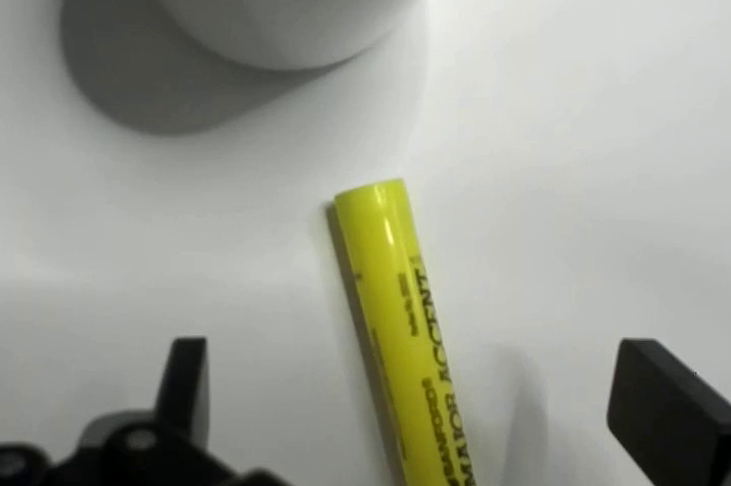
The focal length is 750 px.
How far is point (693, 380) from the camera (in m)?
0.14
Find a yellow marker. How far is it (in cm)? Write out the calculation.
Position in the image: (409, 321)
Opposite edges: (378, 367), (444, 350)
Apparent span = √((444 − 378)² + (367 − 350)²) = 68 px
Physical span ≈ 1.7 cm
Depth = focal length × physical span / apparent span = 750 × 1.7 / 68 = 18.8 cm
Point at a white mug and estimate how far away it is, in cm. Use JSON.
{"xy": [291, 8], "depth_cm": 13.2}
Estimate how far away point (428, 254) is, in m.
0.20
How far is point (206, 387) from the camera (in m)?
0.14
